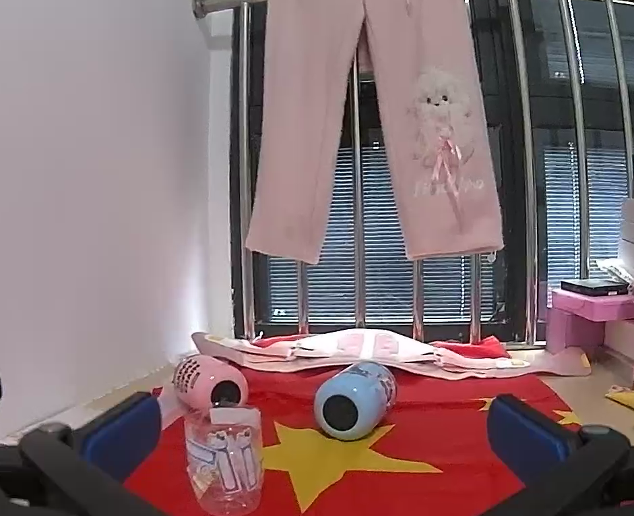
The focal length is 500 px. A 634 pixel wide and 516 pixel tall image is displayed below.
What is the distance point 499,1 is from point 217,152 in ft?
2.79

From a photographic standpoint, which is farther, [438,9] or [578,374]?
[438,9]

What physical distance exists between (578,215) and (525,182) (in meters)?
0.18

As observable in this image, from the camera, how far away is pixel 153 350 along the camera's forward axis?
98.4 cm

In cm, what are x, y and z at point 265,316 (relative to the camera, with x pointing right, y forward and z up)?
(-12.9, 125.3, -14.6)

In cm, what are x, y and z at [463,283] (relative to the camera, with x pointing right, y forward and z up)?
(35.2, 116.7, -6.0)

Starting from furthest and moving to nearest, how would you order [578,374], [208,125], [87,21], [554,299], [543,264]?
[208,125] > [543,264] > [554,299] > [578,374] > [87,21]

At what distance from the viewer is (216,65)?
129.2 cm

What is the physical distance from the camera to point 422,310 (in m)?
1.12

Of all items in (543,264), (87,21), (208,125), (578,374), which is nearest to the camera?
(87,21)

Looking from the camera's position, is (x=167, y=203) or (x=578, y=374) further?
(x=167, y=203)

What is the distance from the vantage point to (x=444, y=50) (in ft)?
3.35

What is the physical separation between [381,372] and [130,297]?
0.52 metres

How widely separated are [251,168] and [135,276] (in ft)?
1.35

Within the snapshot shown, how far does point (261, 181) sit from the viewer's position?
1.11 metres

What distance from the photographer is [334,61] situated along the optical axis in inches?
42.31

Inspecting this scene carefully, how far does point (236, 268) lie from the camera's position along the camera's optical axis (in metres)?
1.28

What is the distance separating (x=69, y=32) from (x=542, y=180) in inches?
42.10

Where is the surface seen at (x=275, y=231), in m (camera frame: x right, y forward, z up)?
(-0.089, 1.079, 0.058)

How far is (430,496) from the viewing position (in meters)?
0.43

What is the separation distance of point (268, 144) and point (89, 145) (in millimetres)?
428

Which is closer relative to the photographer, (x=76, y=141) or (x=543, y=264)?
(x=76, y=141)

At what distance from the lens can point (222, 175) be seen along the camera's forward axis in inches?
50.96
